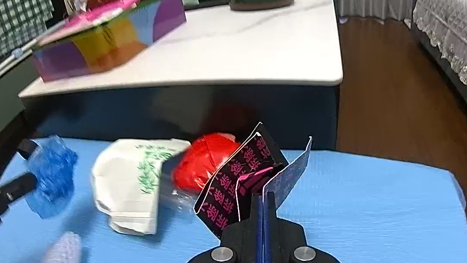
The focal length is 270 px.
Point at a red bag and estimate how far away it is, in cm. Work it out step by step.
Position in the image: (210, 151)
Edges: (178, 188), (225, 134)
Apparent size = √((225 − 178)² + (188 − 134)²) = 72 px
True size ≈ 7.9 cm
Distance = focal length × true size / apparent size = 270 × 7.9 / 72 = 29.6 cm
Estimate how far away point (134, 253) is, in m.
0.226
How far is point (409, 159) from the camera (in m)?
0.697
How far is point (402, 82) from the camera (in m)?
1.036
